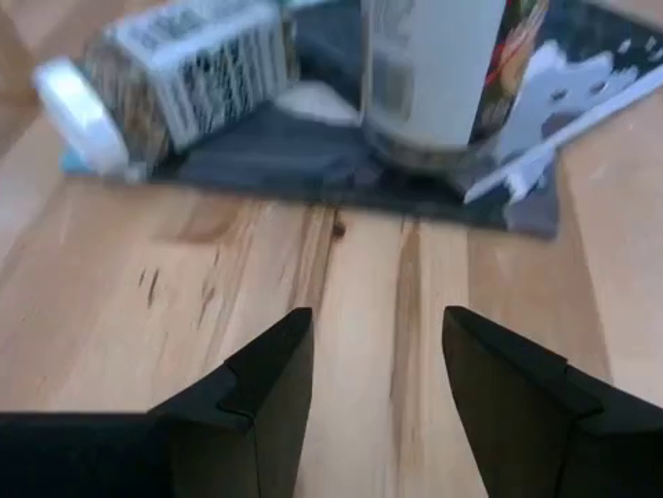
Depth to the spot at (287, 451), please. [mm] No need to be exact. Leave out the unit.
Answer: 80
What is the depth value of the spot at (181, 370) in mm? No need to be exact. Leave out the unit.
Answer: 147
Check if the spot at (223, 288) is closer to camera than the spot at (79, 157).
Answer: yes
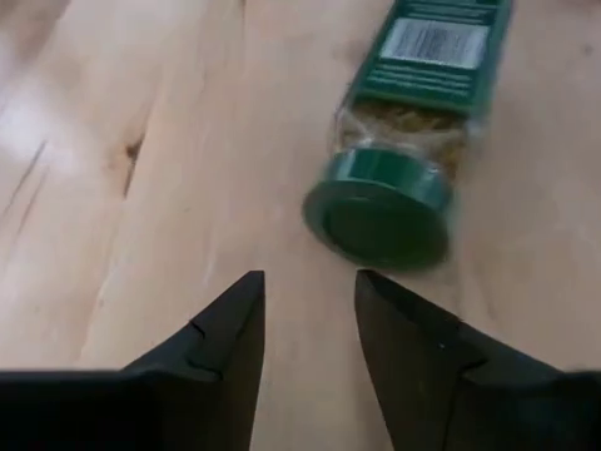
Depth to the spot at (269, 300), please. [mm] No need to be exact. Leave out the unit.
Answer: 138
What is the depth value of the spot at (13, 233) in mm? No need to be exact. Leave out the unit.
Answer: 162
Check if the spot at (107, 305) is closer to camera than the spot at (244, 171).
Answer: yes
